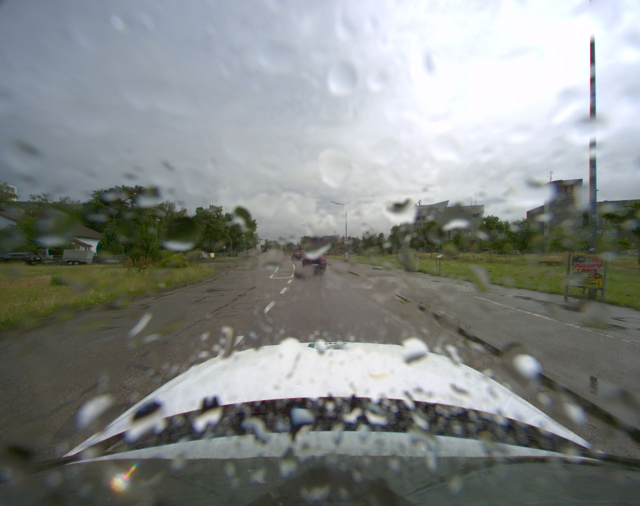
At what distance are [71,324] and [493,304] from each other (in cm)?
1023

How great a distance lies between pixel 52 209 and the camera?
7193 centimetres

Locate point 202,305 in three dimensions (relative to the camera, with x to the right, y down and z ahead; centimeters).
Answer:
(-368, 160, 724)

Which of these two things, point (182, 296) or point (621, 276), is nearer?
point (182, 296)

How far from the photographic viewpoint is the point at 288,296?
821cm

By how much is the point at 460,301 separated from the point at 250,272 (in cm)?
1513

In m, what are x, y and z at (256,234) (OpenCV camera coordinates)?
(-22.12, -5.61, 78.27)

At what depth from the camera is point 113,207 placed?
63.0 m

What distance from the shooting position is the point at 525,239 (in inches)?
1514

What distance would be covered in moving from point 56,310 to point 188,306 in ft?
9.62

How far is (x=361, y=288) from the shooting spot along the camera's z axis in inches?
373

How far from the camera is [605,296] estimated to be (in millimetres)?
6217

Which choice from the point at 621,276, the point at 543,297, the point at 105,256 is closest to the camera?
the point at 543,297

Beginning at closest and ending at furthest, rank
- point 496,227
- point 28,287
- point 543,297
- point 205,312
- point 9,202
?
point 205,312
point 543,297
point 28,287
point 496,227
point 9,202

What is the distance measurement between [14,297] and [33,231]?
1649 inches

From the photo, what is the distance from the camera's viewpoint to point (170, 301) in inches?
319

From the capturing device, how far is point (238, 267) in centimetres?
2503

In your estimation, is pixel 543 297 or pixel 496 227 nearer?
pixel 543 297

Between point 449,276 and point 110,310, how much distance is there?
1403cm

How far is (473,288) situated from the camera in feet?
27.4

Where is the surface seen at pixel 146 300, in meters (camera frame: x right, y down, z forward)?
(-6.22, 1.66, 8.36)

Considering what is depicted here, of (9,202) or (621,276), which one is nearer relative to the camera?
(621,276)

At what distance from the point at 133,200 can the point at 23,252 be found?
33773 millimetres
